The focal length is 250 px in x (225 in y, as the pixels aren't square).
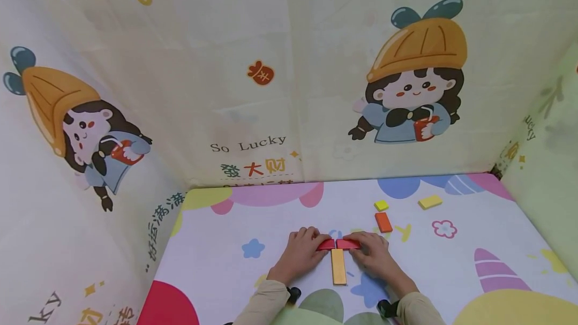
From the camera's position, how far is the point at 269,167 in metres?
0.776

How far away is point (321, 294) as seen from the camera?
0.568 meters

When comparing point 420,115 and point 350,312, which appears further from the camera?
point 420,115

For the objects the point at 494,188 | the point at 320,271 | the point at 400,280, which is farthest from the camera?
the point at 494,188

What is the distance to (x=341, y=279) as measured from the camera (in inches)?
22.58

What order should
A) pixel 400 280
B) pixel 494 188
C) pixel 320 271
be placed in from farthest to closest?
pixel 494 188 → pixel 320 271 → pixel 400 280

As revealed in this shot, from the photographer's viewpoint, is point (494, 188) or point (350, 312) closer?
point (350, 312)

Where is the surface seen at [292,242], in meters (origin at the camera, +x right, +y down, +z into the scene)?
(0.009, 0.226, 0.626)

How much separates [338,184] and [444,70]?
0.444m

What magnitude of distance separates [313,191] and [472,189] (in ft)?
1.549

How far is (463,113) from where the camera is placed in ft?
2.033

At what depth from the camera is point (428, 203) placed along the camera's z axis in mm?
690

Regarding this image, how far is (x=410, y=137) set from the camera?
0.674 meters

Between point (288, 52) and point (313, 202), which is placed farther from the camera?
point (313, 202)

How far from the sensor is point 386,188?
0.753 meters

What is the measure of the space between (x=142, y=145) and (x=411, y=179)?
816 mm

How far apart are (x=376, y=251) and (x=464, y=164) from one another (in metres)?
0.438

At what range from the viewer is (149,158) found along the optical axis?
75.4cm

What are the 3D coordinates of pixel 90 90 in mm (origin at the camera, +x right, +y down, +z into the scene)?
(-454, -184, 593)

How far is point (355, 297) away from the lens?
1.814 ft

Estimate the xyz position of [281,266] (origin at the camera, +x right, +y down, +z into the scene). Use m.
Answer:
(-0.016, 0.259, 0.556)

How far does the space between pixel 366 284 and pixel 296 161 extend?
407 millimetres

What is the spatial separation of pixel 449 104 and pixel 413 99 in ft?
0.329
